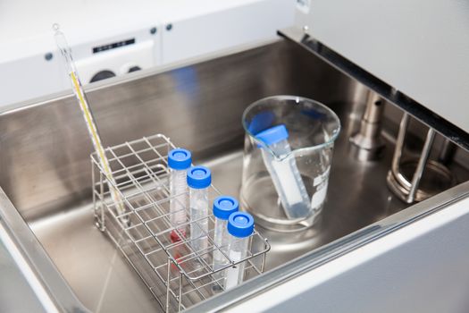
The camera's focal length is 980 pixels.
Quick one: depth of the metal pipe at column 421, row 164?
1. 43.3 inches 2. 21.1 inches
1
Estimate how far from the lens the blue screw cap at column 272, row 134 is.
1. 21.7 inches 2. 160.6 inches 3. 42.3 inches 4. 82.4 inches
3
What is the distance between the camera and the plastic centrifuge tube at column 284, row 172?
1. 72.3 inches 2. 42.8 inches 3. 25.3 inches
2
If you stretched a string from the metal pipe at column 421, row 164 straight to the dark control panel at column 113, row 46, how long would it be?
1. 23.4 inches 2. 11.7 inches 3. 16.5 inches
3
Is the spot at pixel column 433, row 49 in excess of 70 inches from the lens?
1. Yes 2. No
2
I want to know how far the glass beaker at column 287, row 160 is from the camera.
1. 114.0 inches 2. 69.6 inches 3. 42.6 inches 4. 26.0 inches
3
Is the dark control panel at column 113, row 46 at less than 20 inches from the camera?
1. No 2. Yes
1
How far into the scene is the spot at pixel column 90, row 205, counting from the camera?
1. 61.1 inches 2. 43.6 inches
2
